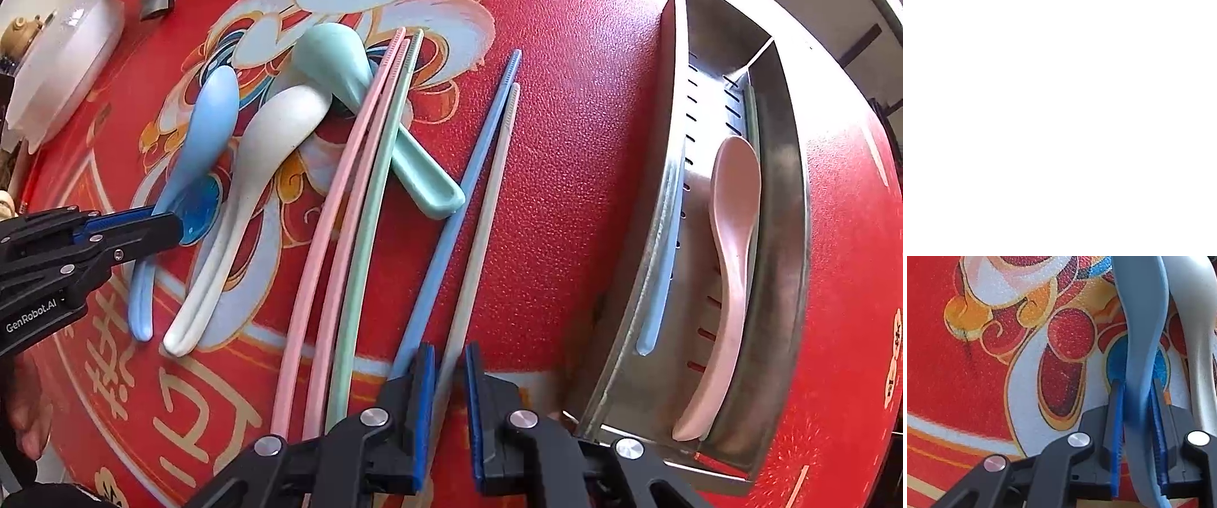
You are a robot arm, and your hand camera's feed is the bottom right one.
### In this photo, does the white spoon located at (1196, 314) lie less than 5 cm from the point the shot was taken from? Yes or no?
No

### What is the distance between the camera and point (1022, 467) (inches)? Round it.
Maybe 3 in.

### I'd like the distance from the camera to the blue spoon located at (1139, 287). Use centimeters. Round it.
Its depth is about 11 cm.

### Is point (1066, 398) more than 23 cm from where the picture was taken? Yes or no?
No

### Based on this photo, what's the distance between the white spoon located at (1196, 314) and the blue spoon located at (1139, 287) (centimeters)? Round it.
Roughly 4 cm.

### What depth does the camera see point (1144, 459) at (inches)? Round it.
4 in or so.

